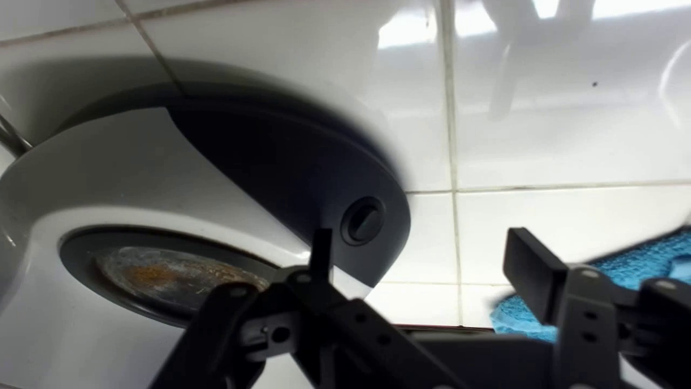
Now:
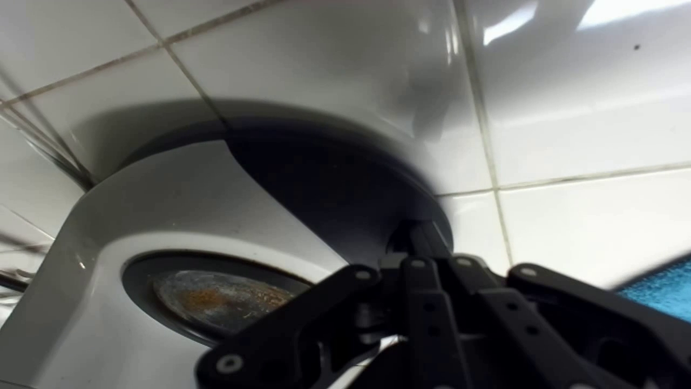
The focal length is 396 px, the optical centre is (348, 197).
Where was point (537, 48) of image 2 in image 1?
[511, 73]
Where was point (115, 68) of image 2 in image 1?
[71, 37]
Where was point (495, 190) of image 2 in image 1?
[454, 192]
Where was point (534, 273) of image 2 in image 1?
on the gripper
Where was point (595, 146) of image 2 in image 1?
[546, 162]
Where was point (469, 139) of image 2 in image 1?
[437, 145]
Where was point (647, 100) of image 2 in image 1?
[596, 129]
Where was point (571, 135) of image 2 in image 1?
[528, 151]
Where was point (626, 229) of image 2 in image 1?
[560, 232]
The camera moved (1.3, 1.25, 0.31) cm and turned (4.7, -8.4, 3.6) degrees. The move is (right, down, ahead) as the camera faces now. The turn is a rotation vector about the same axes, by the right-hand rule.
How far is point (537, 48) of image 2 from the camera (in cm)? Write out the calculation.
In image 1: (511, 73)
Lens distortion: small
Corrected for the turn = (511, 73) rotated by (-4.7, 8.4, -3.6) degrees = (571, 88)
Shift in y = 88 - 48 = 40 px
Pixels from centre = 88 - 197 = -109 px
Depth = (focal length × move down - pixels from centre × move ahead) / shift = (396 × 1.25 - (-109) × 0.31) / 40 = (495 - (-33.79)) / 40 = 528.79 / 40 = 13.2 cm
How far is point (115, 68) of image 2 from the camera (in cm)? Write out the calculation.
In image 1: (71, 37)
Lens distortion: small
Corrected for the turn = (71, 37) rotated by (-4.7, 8.4, -3.6) degrees = (148, 99)
Shift in x = 148 - 115 = 33 px
Pixels from centre = 148 - 348 = -200 px
Depth = (focal length × move right - pixels from centre × move ahead) / shift = (396 × 1.3 - (-200) × 0.31) / 33 = (514.8 - (-62)) / 33 = 576.8 / 33 = 17.5 cm
